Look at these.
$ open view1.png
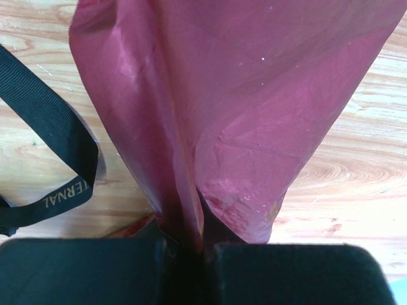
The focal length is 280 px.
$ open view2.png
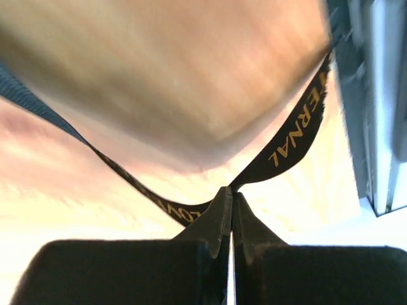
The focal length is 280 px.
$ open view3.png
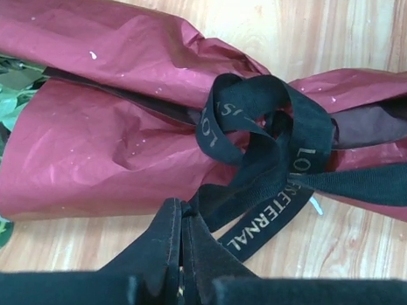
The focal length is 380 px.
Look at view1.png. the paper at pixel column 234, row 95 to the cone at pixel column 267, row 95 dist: 0.02 m
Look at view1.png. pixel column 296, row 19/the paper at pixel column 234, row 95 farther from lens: the paper at pixel column 234, row 95
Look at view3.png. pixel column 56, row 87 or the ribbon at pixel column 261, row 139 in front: the ribbon at pixel column 261, row 139
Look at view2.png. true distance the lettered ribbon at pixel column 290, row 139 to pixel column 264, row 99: 0.03 m
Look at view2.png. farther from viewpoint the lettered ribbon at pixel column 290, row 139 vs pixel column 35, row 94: the lettered ribbon at pixel column 290, row 139
